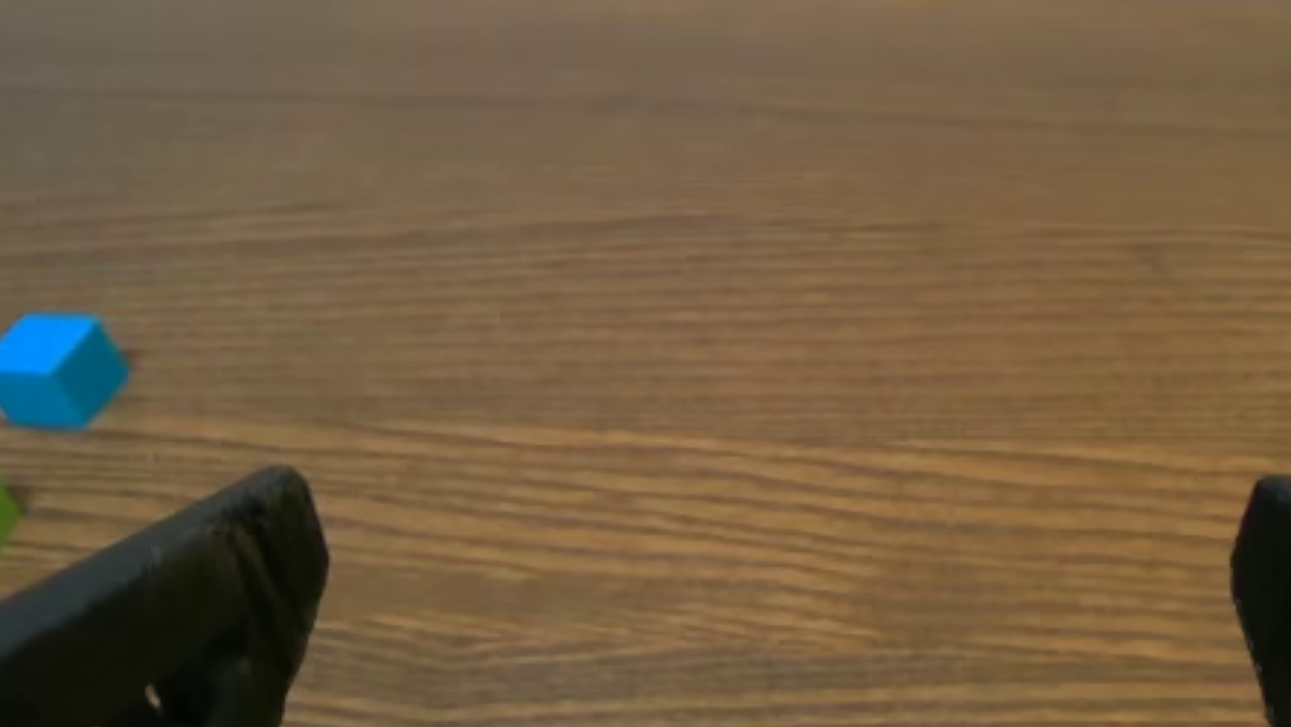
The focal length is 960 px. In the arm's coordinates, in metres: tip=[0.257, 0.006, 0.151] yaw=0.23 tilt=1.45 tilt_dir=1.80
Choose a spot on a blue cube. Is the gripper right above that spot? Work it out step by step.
Blue cube: pixel (53, 367)
Where the gripper would land: below the image
Error right in the image ≈ -0.232 m
Error up in the image ≈ 0.153 m
Image right, in the arm's axes = (cos(yaw), sin(yaw)) = (cos(0.23), sin(0.23)) = (0.974, 0.228)
Image up, in the arm's axes = (-sin(yaw), cos(yaw)) = (-0.228, 0.974)
Move = error right × image right + error up × image up = -0.232 × (0.974, 0.228) + 0.153 × (-0.228, 0.974) = (-0.261, 0.096) m
New position = tip + move = (0.257, 0.006) + (-0.261, 0.096) = (-0.004, 0.102) m
Distance to move = √((-0.261)² + 0.096²) = 0.278 m
Lined up (within 0.02 m)? 0.278 ≥ 0.02, so no
